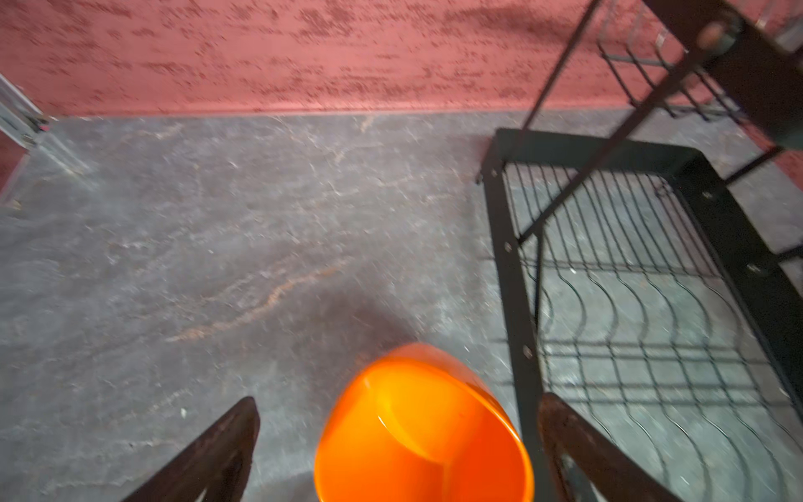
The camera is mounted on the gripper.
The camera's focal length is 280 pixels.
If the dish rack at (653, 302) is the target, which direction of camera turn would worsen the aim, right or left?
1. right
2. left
2
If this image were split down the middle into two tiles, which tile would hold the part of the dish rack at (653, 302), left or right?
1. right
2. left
1
